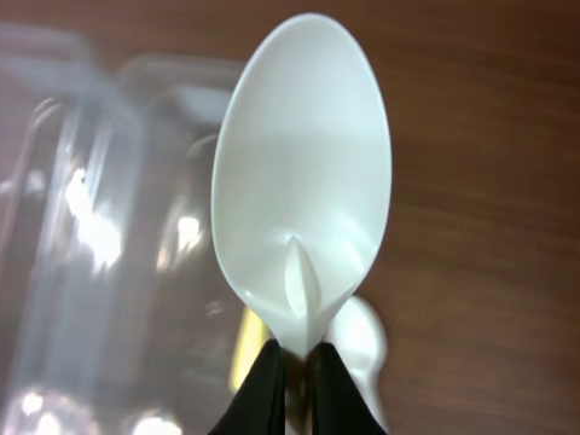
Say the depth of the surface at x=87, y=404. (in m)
0.323
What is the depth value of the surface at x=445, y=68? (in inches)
12.6
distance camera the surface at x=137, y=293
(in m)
0.329
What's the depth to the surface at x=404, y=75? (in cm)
32.3
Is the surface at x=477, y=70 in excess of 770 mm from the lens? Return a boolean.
false
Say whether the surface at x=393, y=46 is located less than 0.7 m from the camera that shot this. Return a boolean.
true
